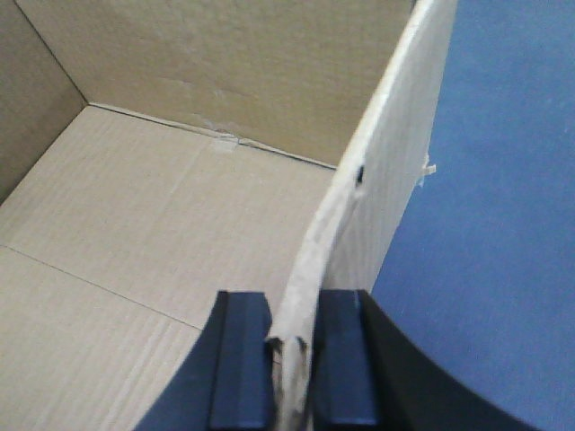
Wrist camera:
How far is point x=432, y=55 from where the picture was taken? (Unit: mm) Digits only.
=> 176
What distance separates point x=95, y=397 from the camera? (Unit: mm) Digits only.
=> 272
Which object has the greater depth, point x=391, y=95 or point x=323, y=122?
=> point x=323, y=122
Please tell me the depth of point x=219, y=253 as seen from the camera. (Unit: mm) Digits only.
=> 311
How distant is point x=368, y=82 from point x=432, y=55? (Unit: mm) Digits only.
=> 82
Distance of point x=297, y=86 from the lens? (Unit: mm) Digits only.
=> 284
